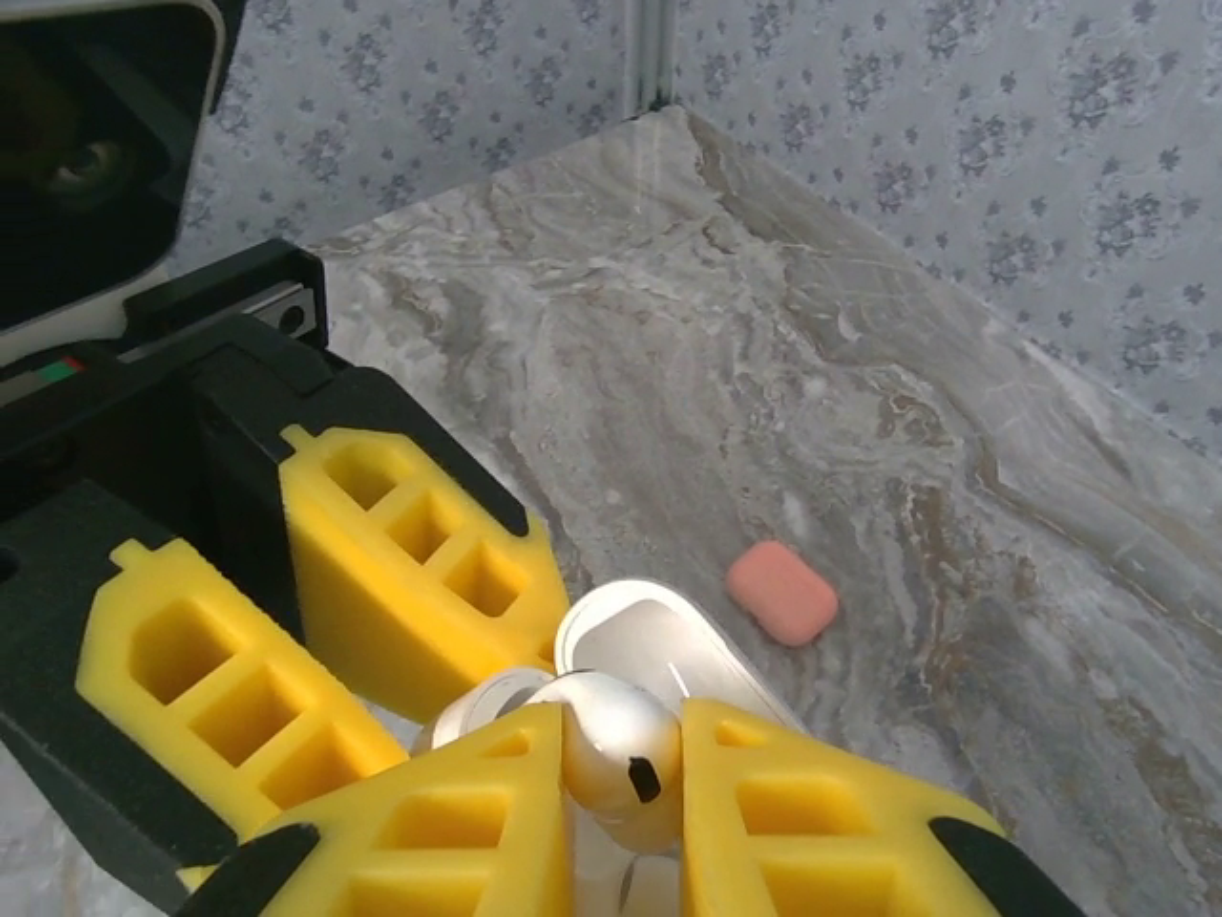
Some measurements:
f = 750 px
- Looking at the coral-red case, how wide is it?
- 61 millimeters
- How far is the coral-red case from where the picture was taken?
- 412 millimeters
